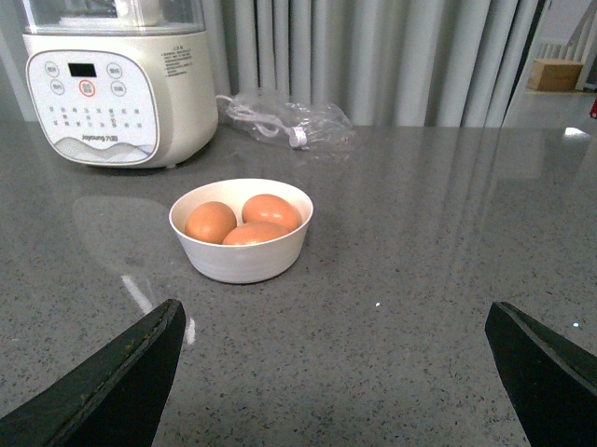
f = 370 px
What depth would a depth sensor at the camera report for the egg at (264,207)? Tell me briefly. Depth: 327 mm.
Does the white kitchen appliance at (121,81) lie left or right of the jaws? Tell me briefly. Confirmed: left.
Could you work out how far sideways the hand must move to line up with the white bowl at (237,264)? Tell me briefly. About 54 mm to the left, I think.
What's the along-axis gap between the gripper tips and the white bowl at (237,264)? Tell me briefly. 150 mm more.
